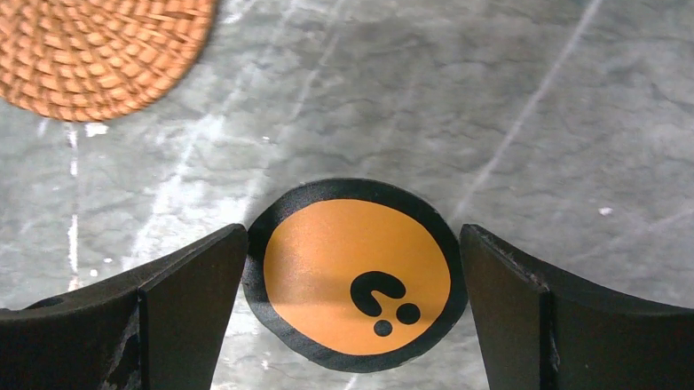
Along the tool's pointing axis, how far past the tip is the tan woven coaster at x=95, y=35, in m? 0.047 m.
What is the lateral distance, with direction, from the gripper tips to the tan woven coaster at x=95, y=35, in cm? 9.2 cm to the left to line up with the tan woven coaster at x=95, y=35.
